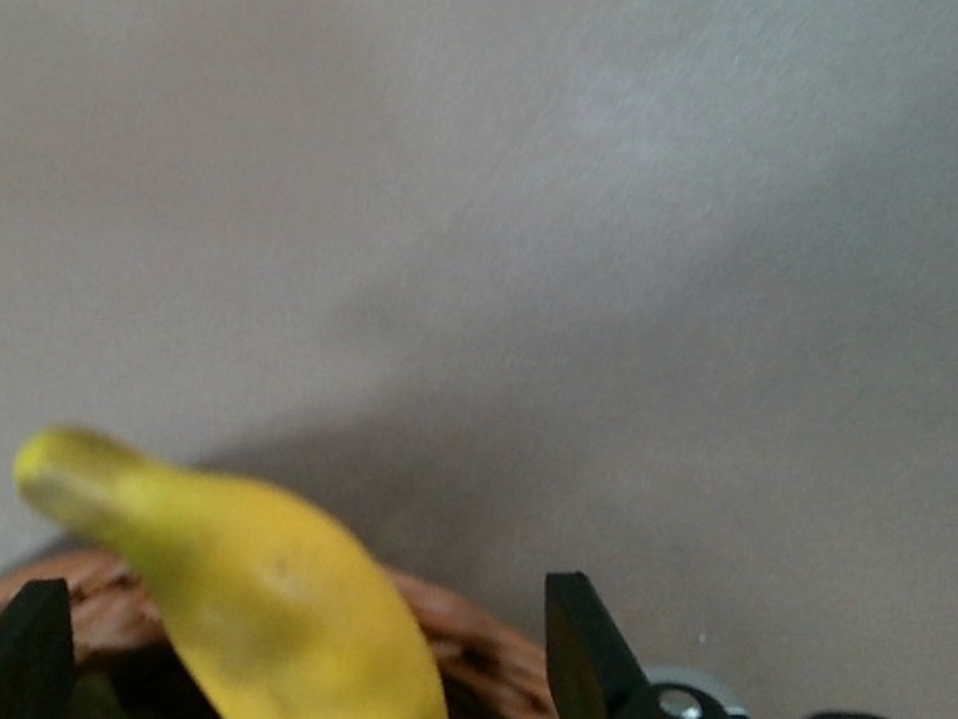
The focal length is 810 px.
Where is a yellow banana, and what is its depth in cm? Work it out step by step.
Location: (296, 634)
Endpoints: (183, 661), (345, 531)
Size in the image = sqrt((345 - 183)^2 + (661 - 531)^2) = 208 px
Physical size ≈ 3.6 cm
Depth = focal length * physical size / size in the image = 810 * 3.6 / 208 = 14.0 cm
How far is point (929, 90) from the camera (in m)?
0.229
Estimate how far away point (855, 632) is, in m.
0.223
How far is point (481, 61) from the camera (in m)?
0.246
